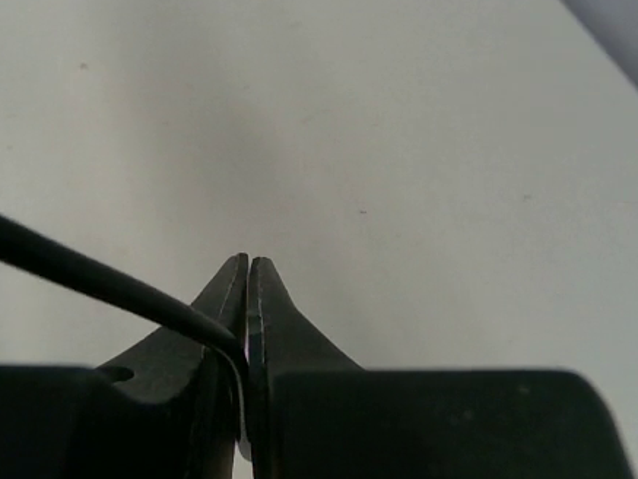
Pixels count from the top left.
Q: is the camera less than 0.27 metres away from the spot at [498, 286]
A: no
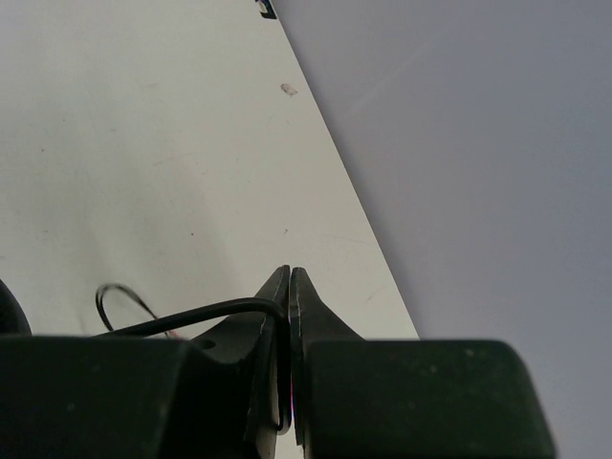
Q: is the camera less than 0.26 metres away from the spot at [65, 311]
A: no
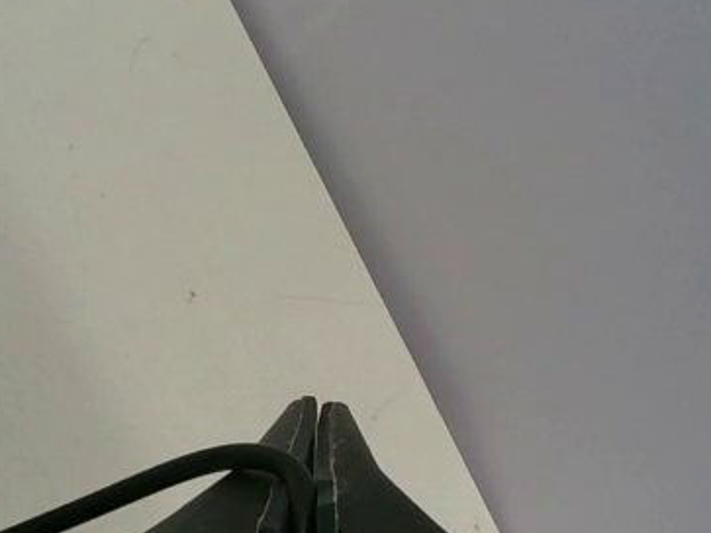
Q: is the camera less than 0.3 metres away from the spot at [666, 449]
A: no
